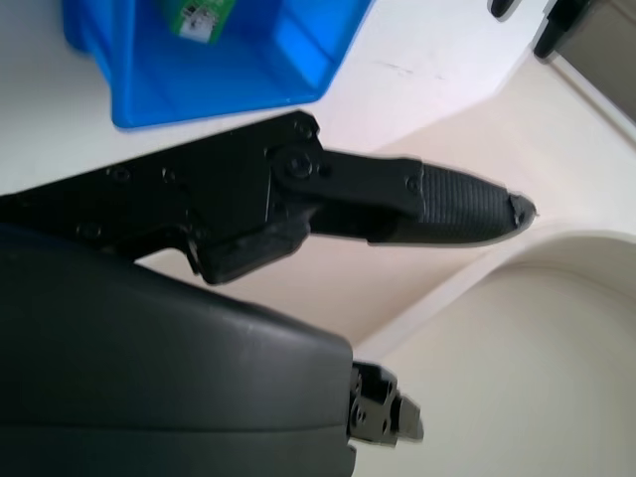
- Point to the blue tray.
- 238,70
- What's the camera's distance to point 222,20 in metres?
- About 0.260 m.
